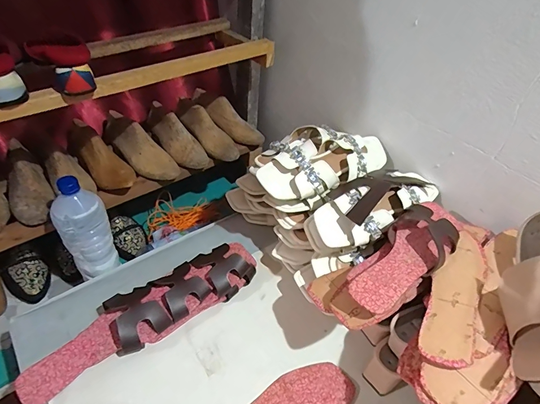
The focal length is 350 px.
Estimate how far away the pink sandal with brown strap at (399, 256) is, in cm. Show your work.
Edges: (450, 213), (360, 305)
Real size ≈ 18.5 cm
Size in the image = √((450 - 360)² + (305 - 213)²) = 129 px
Depth = focal length × real size / size in the image = 350 × 18.5 / 129 = 50.2 cm
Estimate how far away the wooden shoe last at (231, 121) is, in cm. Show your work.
Edges: (214, 99), (260, 146)
Real size ≈ 17.2 cm
Size in the image = √((260 - 214)² + (146 - 99)²) = 66 px
Depth = focal length × real size / size in the image = 350 × 17.2 / 66 = 91.2 cm
